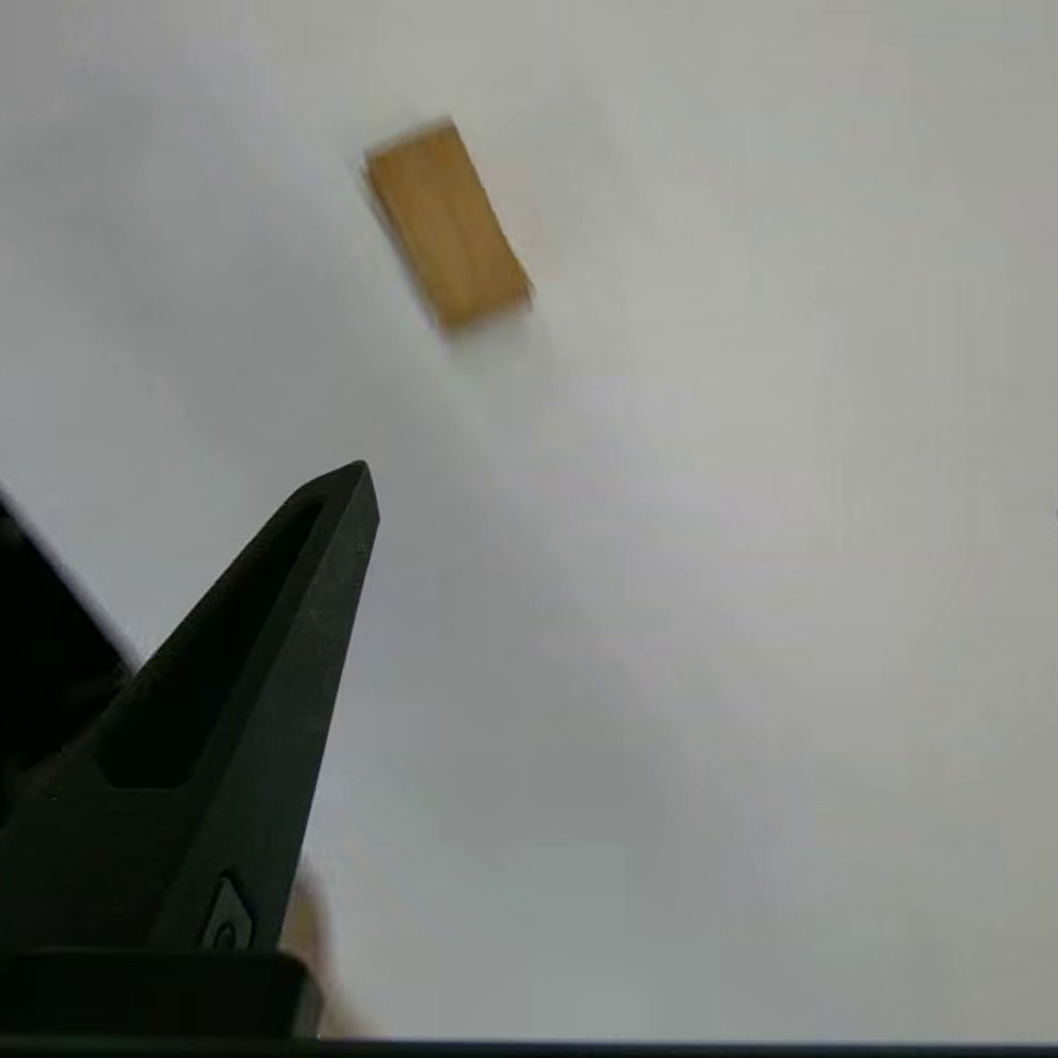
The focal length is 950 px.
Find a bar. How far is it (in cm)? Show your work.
Location: (445, 224)
Edge pixels: (399, 136), (489, 321)
Size in pixels = √((489 - 399)² + (321 - 136)²) = 206 px
Real size ≈ 6.6 cm
Depth = focal length × real size / size in pixels = 950 × 6.6 / 206 = 30.4 cm
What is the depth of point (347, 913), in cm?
39.5
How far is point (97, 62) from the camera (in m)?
0.341
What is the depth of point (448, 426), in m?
0.376
